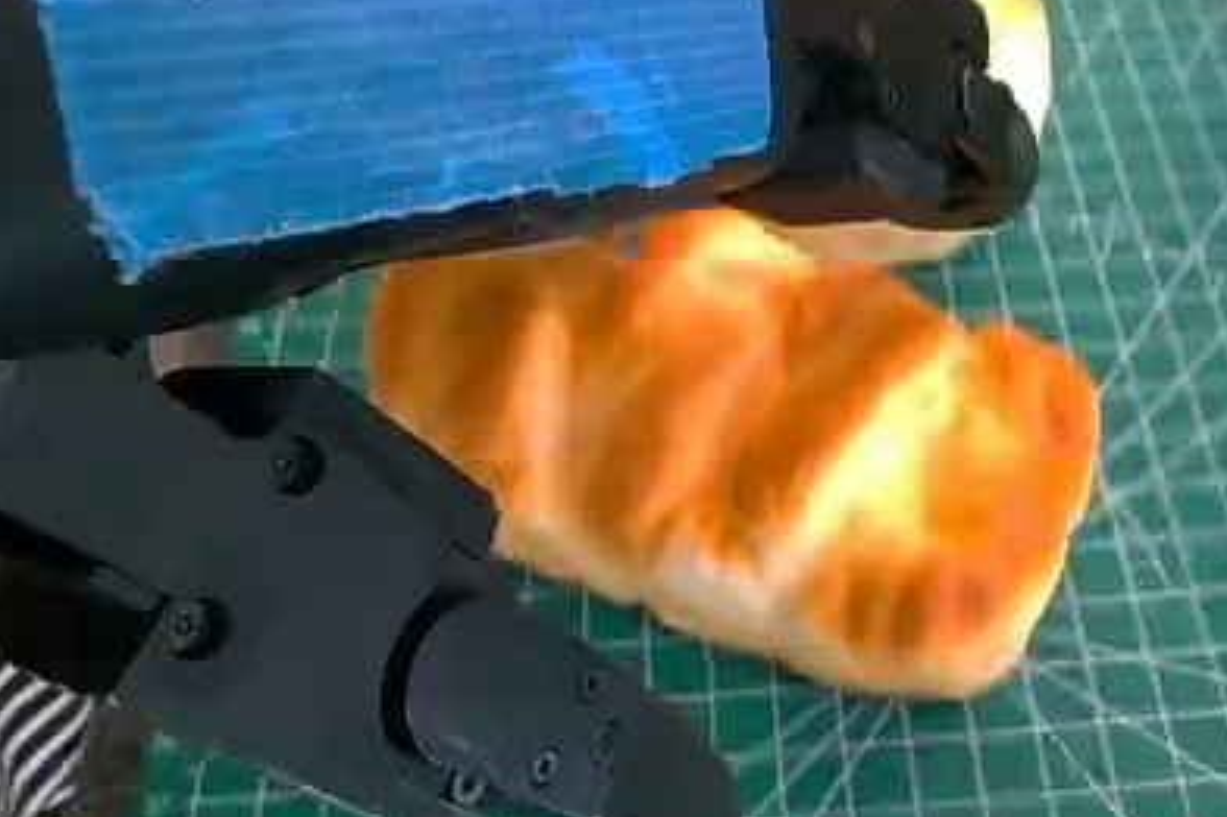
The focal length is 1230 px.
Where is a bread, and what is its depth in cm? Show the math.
Position in the image: (721, 430)
Opposite edges: (376, 292), (1061, 560)
Span in the image = √((1061 − 376)² + (560 − 292)²) = 736 px
True span ≈ 10.3 cm
Depth = focal length × true span / span in the image = 1230 × 10.3 / 736 = 17.2 cm
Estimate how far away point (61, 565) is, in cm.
7.3
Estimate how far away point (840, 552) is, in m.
0.160
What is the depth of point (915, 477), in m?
0.162
